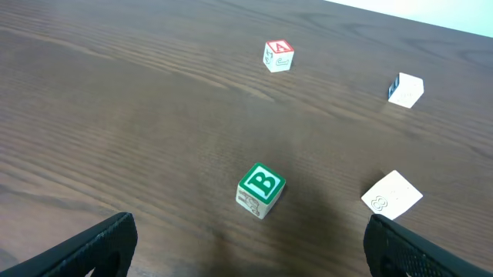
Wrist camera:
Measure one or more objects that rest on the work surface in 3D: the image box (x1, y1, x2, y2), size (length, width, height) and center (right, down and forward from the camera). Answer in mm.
1. white block: [236, 163, 286, 219], [31, 31, 31], [11, 48, 214] mm

